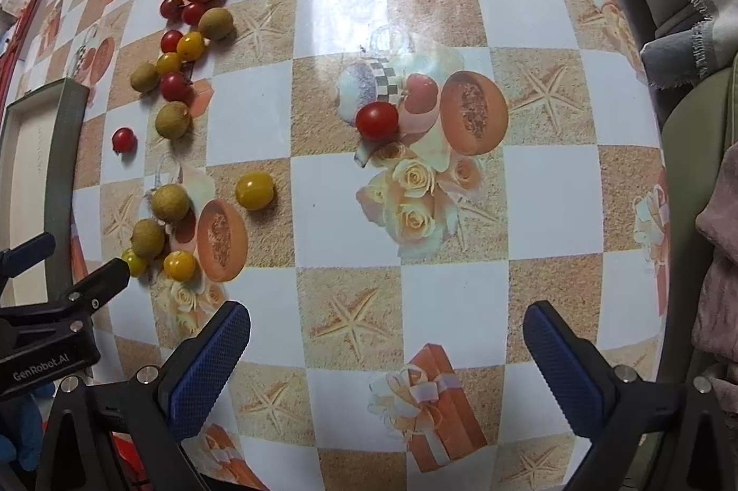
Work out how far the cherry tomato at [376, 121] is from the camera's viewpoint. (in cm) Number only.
17.0
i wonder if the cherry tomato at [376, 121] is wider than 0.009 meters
yep
